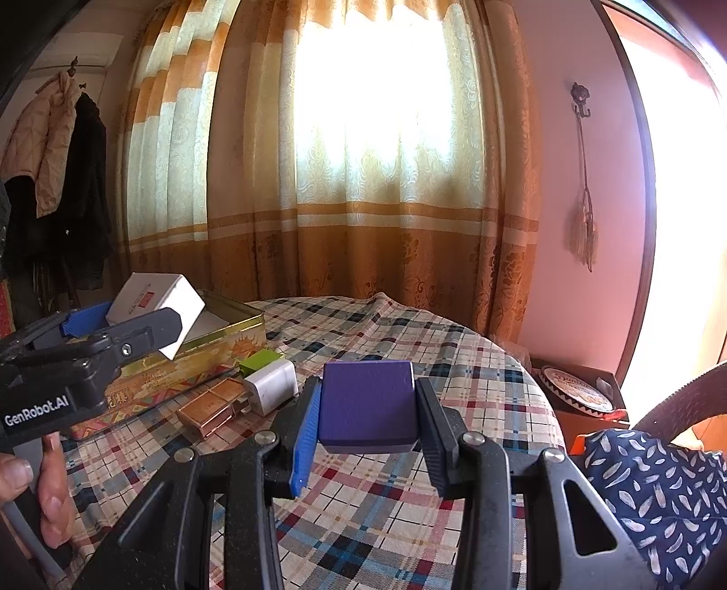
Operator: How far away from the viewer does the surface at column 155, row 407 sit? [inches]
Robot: 8.5 in
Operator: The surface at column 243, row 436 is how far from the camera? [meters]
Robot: 0.202 m
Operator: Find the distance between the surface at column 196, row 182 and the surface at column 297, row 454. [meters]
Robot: 1.122 m
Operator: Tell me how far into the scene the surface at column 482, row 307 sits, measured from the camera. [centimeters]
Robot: 63.4 cm
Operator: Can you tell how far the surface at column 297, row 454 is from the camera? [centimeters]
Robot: 7.3 cm
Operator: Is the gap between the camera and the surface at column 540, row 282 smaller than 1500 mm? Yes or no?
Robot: Yes
